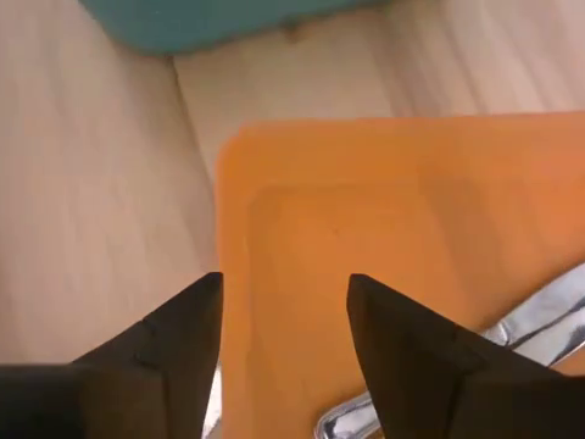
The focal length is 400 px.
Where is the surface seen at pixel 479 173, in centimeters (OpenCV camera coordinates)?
(10.7, -2.6, 23.9)

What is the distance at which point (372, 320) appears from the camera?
91 millimetres

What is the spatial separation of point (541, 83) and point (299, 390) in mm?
230

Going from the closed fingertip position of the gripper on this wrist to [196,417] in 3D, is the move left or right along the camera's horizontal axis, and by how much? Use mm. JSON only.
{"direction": "left", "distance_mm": 19}

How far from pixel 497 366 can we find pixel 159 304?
18.4 cm

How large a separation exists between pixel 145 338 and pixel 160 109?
20.0cm

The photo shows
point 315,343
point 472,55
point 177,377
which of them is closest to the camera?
point 177,377

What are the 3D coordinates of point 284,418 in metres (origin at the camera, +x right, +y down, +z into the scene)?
(-0.005, 0.104, 0.205)

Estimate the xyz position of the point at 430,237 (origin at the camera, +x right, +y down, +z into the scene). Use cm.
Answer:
(7.7, 1.0, 23.0)

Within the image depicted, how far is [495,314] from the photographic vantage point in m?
0.222

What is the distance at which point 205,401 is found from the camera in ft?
0.282

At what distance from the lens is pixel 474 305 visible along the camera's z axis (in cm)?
22.2

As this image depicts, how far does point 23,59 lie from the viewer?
23.6cm

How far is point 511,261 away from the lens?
0.229 metres

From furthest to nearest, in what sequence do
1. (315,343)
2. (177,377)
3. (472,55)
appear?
(472,55) → (315,343) → (177,377)

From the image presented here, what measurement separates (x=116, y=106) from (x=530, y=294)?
26.1 centimetres

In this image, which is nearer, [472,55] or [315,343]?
[315,343]

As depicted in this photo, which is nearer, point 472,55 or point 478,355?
point 478,355

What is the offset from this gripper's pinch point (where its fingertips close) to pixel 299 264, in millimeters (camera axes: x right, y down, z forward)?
(3, 6, 112)

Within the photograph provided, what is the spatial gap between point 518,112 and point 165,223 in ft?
0.716

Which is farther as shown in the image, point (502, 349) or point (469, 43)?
point (469, 43)

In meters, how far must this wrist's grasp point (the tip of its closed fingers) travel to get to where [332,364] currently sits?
0.119

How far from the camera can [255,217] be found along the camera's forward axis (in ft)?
0.739

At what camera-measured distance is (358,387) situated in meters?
0.210

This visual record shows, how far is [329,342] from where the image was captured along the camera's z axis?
0.214 metres

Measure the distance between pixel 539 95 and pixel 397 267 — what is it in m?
0.137

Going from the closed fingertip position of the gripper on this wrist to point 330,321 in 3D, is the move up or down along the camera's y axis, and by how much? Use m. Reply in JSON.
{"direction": "down", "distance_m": 0.036}
